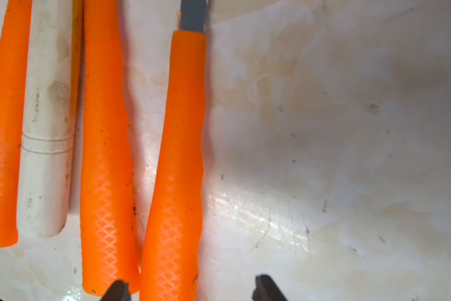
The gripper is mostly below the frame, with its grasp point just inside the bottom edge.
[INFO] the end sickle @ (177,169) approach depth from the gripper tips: 2 in
